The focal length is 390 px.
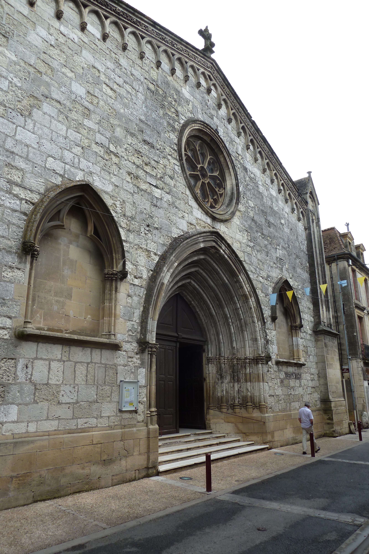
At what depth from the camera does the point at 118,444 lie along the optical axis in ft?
19.8

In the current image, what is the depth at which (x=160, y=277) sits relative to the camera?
24.1 feet

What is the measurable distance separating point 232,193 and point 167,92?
314 centimetres

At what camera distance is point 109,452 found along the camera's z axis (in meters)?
5.89

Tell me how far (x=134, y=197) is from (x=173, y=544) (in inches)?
214

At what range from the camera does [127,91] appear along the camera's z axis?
305 inches

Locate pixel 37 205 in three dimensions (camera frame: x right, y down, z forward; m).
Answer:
(-2.09, -1.02, 5.57)

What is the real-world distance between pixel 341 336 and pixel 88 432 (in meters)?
15.4

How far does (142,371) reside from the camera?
672 cm

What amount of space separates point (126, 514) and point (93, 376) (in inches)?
80.3

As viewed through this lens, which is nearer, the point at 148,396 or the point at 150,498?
the point at 150,498

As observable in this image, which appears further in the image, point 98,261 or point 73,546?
point 98,261

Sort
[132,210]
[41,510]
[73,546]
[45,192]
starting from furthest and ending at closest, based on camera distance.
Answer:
1. [132,210]
2. [45,192]
3. [41,510]
4. [73,546]

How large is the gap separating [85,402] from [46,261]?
86.4 inches

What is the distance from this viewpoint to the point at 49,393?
17.6ft

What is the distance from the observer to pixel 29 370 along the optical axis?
5172 millimetres

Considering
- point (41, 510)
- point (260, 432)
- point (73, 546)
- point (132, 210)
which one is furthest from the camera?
point (260, 432)

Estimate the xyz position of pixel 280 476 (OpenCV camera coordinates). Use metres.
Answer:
(1.64, 3.39, 6.66)

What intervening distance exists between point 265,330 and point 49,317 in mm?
6238

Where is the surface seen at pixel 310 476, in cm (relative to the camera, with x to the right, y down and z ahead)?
(215, 341, 671)

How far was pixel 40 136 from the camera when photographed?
593 cm

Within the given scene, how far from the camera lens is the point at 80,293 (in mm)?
6340

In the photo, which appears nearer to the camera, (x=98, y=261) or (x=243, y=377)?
(x=98, y=261)
